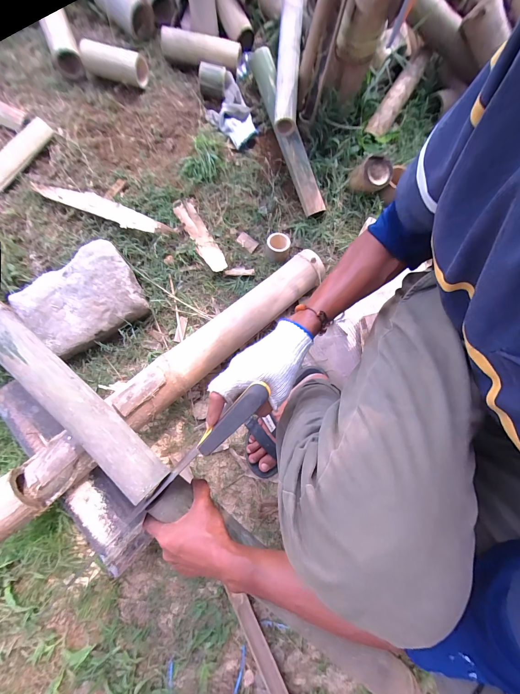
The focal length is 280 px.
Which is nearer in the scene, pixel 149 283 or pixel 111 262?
pixel 111 262

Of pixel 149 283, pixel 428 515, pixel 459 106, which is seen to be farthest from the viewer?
pixel 149 283

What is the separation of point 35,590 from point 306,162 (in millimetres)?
1153

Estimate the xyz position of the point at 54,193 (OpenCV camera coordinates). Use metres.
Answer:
(-0.492, -0.367, 0.661)

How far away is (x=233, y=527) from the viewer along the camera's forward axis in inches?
17.57

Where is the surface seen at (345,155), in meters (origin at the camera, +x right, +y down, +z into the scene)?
(0.239, -0.533, 0.770)

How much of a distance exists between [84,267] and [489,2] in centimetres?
112.4

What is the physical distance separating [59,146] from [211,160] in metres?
0.373

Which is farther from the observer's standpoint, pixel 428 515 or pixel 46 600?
pixel 46 600

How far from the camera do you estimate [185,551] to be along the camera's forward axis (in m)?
0.378

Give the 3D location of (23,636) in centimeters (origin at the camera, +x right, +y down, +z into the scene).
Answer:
(-47.1, 57.6, 55.0)

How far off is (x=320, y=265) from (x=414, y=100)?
58.4cm

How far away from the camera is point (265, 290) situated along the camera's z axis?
2.092 feet

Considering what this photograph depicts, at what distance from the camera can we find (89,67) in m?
0.717

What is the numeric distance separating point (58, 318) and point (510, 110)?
76.1 cm

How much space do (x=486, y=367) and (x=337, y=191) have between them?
2.258ft

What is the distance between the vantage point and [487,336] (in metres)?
0.236

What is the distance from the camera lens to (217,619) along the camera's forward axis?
0.569 m

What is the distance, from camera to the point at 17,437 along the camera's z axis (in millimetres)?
560

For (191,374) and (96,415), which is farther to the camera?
(191,374)

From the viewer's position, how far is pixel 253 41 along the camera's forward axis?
0.806m

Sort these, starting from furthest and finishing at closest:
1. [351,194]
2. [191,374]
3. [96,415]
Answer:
[351,194], [191,374], [96,415]

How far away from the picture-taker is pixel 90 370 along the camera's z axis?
0.675 metres
